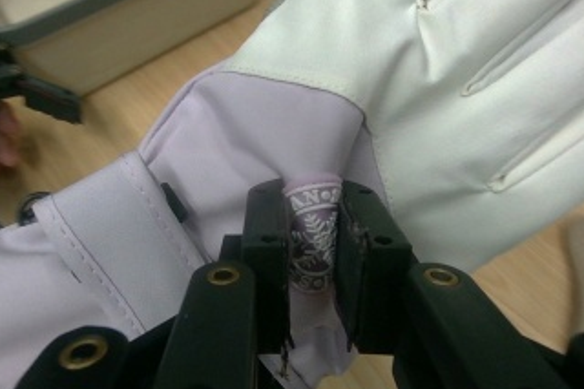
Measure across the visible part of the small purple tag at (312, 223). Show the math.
Physical size: about 2.9 cm
Endpoints: (312, 183), (312, 291)
Apparent size = 291 - 183 = 108 px
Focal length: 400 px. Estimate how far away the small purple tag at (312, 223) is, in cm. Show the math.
Distance from the camera = focal length * physical size / apparent size = 400 * 2.9 / 108 = 10.7 cm
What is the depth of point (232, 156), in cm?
13.1
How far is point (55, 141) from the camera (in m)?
0.33
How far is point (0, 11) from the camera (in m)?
0.38
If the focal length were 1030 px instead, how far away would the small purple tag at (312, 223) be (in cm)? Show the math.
Distance from the camera = focal length * physical size / apparent size = 1030 * 2.9 / 108 = 27.7 cm
